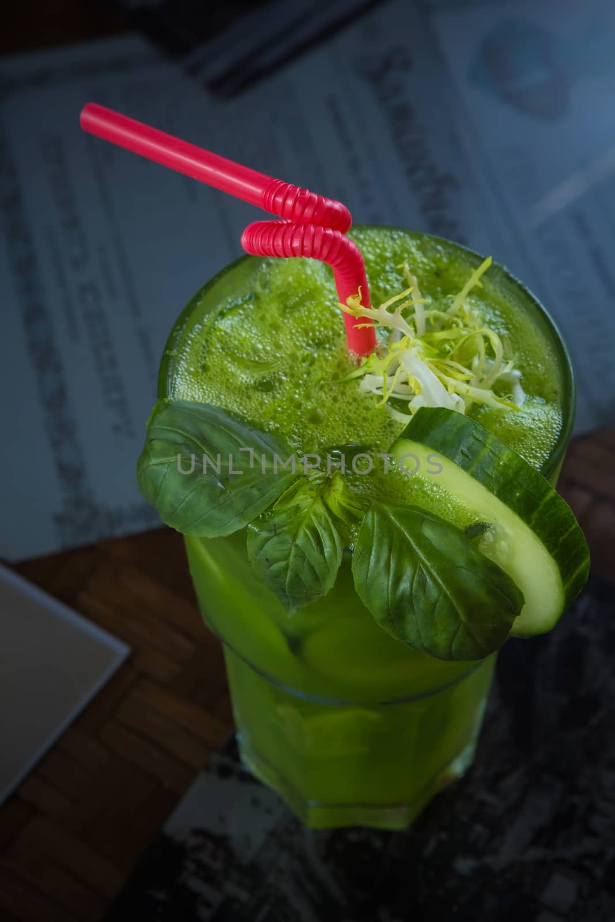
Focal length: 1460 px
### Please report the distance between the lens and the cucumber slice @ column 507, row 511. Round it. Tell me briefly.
It's roughly 0.27 m from the lens.

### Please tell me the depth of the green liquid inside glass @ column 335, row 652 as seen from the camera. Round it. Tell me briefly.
The camera is 0.31 m from the green liquid inside glass @ column 335, row 652.

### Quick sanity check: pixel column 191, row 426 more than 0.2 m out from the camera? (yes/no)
Yes.

